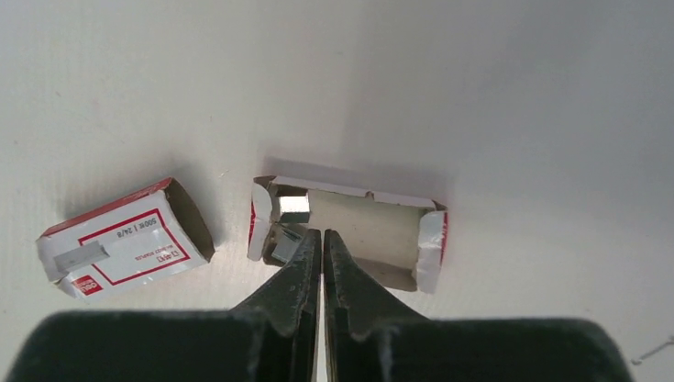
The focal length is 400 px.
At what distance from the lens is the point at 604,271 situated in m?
0.169

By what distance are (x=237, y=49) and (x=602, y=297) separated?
185 mm

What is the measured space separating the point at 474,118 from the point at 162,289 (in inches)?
6.34

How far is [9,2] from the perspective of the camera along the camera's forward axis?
0.153 metres

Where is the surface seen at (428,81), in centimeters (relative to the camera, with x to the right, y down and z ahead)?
(3.5, -4.2, 15.1)

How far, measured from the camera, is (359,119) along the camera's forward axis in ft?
0.516

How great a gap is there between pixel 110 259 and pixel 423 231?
0.435 ft

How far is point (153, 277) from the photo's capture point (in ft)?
0.563

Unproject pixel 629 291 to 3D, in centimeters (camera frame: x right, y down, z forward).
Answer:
(12.5, 4.3, 17.0)

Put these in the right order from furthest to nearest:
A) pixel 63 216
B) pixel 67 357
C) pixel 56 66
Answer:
1. pixel 63 216
2. pixel 56 66
3. pixel 67 357

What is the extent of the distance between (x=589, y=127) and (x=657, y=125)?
0.080 feet

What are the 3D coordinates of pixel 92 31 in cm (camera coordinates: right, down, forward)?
(-9.9, -6.4, 15.5)

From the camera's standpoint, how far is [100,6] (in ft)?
0.497

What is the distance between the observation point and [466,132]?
15.6 cm

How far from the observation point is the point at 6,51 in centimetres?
15.9

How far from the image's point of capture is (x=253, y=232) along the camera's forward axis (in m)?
0.169

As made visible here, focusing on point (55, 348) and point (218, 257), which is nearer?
point (55, 348)

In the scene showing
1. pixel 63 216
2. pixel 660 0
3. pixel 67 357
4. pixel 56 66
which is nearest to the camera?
pixel 67 357

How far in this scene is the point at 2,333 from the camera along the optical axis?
20.5 centimetres

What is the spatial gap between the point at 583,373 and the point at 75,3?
0.635ft

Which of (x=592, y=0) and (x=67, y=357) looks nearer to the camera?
(x=67, y=357)

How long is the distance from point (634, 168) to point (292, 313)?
0.151 metres

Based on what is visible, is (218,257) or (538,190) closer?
(538,190)
